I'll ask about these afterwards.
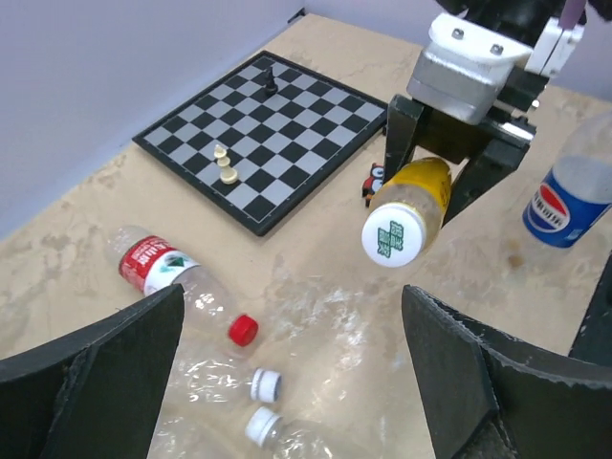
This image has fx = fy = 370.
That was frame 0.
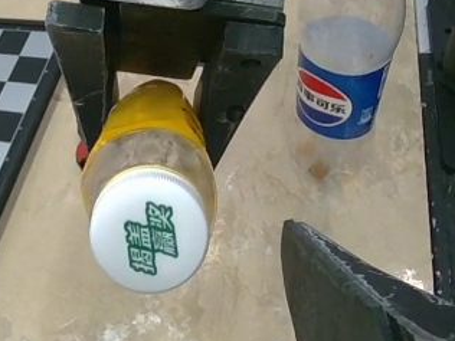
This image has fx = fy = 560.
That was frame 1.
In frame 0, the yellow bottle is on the right.
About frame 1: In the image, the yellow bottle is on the left.
